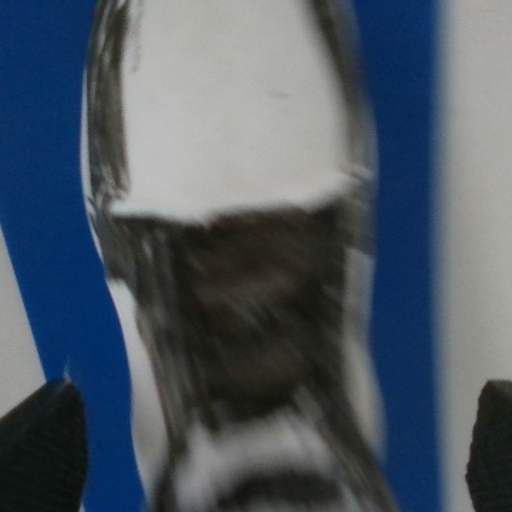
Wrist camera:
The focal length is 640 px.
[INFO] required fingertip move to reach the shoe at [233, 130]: Left 0.8 centimeters, up 5.2 centimeters and forward 2.1 centimeters
